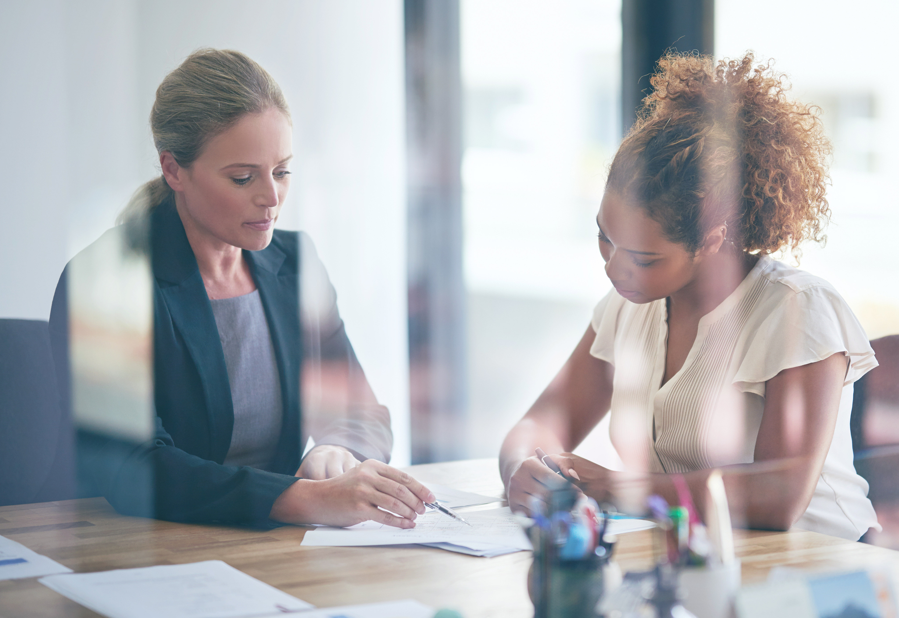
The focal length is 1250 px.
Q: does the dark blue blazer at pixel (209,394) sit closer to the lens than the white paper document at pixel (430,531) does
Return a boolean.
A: false
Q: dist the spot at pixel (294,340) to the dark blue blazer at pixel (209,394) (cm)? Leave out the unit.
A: 21.4
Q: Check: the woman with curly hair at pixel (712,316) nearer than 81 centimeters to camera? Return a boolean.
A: false
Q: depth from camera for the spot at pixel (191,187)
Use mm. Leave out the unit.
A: 2054
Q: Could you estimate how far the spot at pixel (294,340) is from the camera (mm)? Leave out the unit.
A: 2170
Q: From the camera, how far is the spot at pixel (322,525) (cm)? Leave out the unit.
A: 172.5
